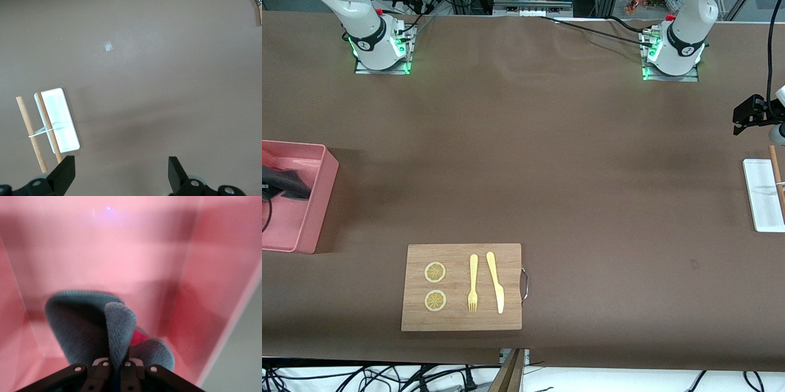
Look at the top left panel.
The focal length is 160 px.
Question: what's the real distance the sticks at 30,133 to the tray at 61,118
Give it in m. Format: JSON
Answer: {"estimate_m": 0.135}

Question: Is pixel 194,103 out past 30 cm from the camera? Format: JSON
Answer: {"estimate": true}

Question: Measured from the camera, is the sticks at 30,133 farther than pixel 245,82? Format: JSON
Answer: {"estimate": false}

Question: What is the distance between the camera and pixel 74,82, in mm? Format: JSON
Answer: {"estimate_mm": 564}

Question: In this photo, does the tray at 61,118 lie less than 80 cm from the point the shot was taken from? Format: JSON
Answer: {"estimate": true}

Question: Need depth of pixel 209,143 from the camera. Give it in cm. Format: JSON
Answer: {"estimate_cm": 59.5}

